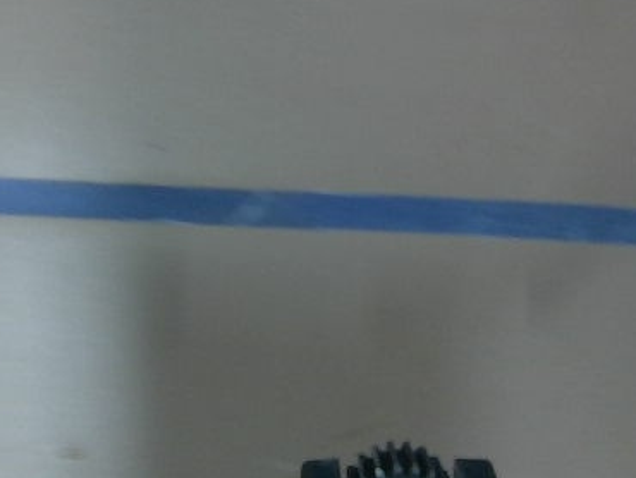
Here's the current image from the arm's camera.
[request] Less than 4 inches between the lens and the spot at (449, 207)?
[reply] No
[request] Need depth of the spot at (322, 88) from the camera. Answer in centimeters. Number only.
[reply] 21.0
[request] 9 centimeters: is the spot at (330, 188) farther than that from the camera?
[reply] Yes
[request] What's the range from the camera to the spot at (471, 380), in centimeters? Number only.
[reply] 22.1
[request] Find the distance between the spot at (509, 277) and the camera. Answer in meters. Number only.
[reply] 0.215
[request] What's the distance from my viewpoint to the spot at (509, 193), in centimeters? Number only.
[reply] 21.1
